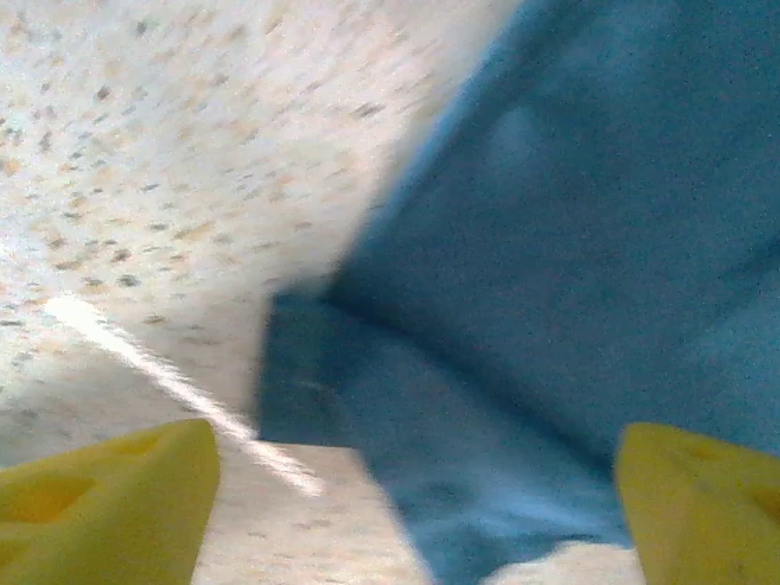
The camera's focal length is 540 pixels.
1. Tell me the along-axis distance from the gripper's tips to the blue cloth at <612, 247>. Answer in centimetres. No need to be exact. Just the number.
11
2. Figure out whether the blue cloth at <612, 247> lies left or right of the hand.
right
